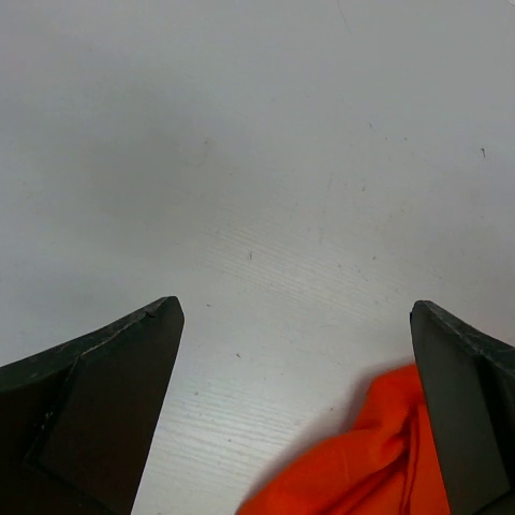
- how much distance between gripper fingers and the cloth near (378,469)
- Approximately 0.252 metres.
